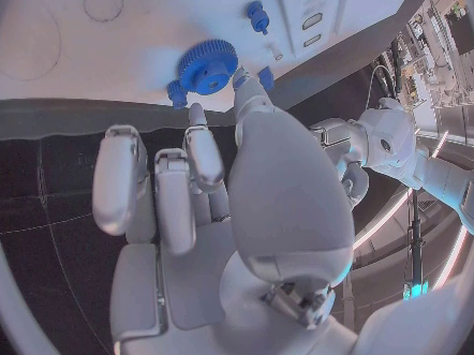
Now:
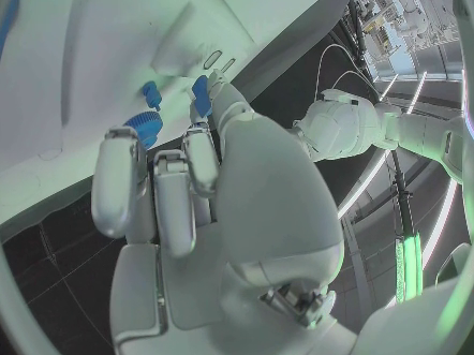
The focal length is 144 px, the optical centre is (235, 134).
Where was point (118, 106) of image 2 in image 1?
[218, 4]
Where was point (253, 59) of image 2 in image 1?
[321, 53]
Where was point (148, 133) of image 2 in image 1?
[226, 67]
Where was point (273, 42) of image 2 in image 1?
[341, 44]
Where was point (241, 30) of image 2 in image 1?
[337, 10]
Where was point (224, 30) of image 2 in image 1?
out of view
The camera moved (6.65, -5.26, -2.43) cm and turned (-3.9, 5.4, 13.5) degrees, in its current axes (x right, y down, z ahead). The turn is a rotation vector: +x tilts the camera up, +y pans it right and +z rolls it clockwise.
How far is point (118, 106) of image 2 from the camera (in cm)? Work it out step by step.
Same point in image 1: (218, 4)
Lens distortion: too large to triangulate
Depth ≈ 10.2 cm
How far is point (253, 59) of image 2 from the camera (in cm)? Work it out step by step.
Same point in image 1: (321, 53)
Lens distortion: too large to triangulate
Depth ≈ 23.8 cm
